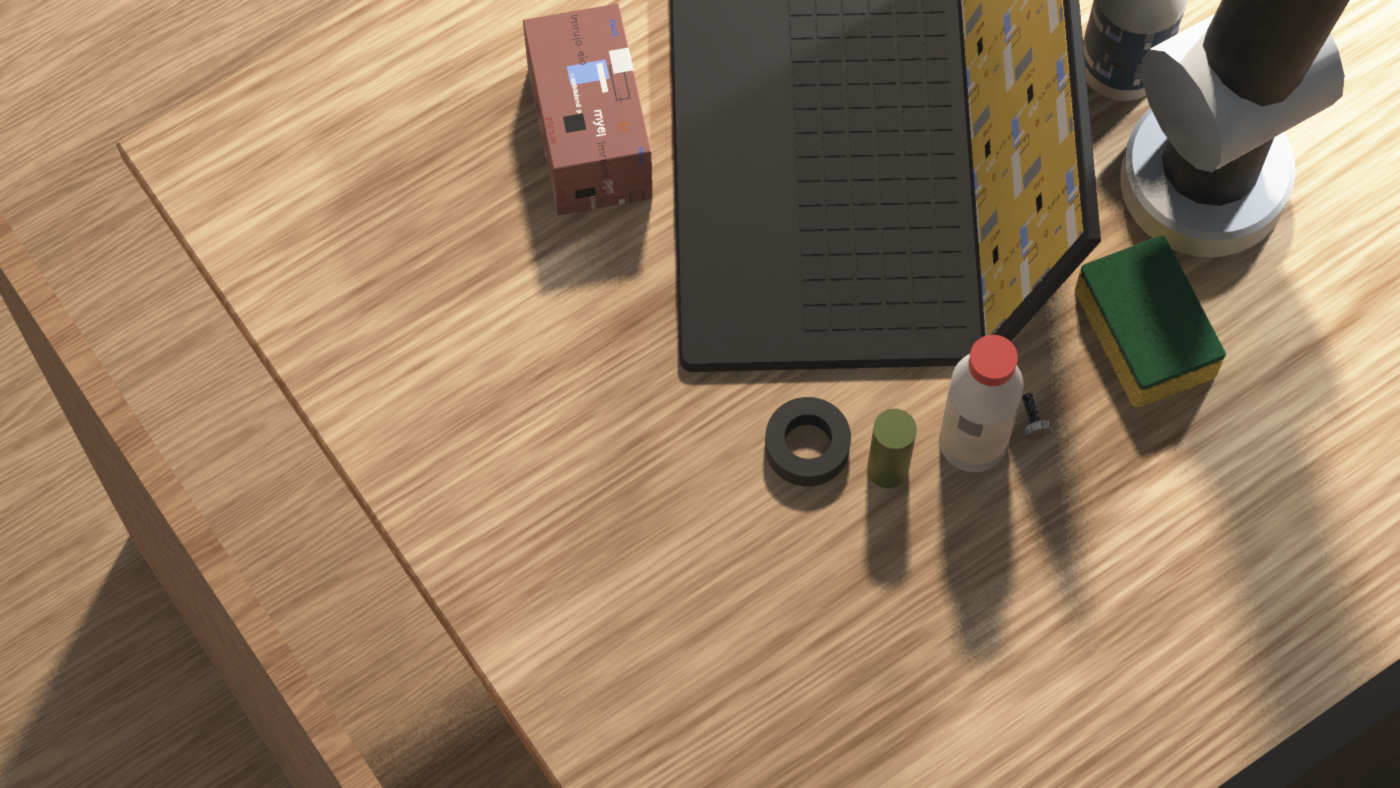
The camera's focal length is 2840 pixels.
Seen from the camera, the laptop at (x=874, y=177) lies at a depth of 6.5 feet.
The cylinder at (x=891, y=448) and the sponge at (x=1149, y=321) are 0.7 feet apart.
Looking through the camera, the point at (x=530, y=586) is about 6.2 feet away.
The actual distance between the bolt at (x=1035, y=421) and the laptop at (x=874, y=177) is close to 0.7 feet.
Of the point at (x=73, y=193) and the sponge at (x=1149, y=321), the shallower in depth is the sponge at (x=1149, y=321).
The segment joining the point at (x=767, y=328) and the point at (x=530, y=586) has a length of 0.8 feet.
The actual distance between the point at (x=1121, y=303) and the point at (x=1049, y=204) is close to 0.4 feet.
